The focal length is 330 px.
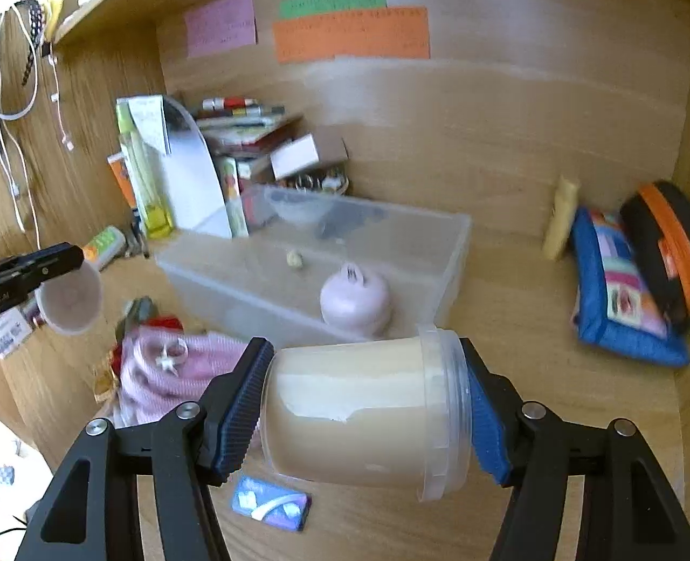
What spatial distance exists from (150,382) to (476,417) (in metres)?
0.190

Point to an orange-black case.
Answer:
[671,254]

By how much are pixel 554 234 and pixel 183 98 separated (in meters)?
0.607

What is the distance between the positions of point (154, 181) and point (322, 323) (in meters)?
0.416

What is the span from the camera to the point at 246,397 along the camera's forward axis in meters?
0.091

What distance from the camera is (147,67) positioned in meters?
0.420

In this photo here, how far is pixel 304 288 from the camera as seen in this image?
0.347 m

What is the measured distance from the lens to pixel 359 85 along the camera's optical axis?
35.9cm

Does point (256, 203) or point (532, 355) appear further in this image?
point (256, 203)

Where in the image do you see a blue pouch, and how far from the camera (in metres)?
(621, 293), 0.207 metres

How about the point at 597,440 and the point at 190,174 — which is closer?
the point at 597,440

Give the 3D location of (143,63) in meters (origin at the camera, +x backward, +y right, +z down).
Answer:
(-0.410, -0.356, -0.368)

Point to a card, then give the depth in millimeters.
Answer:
(270,501), 181 millimeters

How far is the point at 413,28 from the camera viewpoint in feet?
0.943

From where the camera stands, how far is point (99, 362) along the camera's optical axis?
28.1 cm

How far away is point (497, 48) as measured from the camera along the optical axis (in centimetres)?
26.3

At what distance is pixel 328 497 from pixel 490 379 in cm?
16.1

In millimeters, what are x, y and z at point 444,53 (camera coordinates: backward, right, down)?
(-293, 107, -248)

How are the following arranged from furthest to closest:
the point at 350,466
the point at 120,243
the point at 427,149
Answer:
the point at 120,243, the point at 427,149, the point at 350,466

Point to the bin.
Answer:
(235, 281)

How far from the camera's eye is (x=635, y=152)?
0.248m
